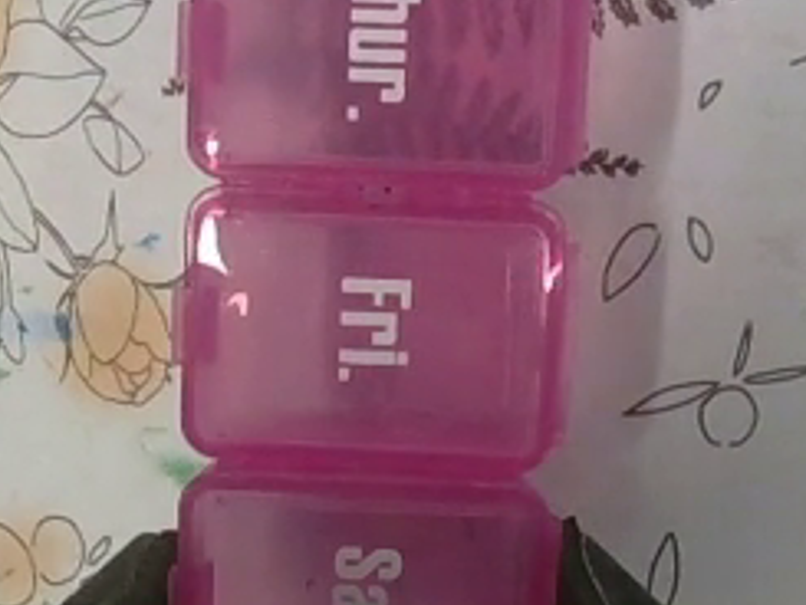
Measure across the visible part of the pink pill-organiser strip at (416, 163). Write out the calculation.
Real size ~ 3.7 cm
Endpoints: (191, 154), (566, 170)
Size in the image = sqrt((566 - 191)**2 + (170 - 154)**2) = 375 px
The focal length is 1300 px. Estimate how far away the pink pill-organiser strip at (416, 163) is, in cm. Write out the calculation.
Distance from the camera = focal length * real size / size in the image = 1300 * 3.7 / 375 = 12.8 cm
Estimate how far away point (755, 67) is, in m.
0.140
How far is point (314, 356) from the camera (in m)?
0.131
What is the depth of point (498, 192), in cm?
13.1
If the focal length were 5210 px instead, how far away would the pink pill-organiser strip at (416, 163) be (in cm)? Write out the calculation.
Distance from the camera = focal length * real size / size in the image = 5210 * 3.7 / 375 = 51.4 cm
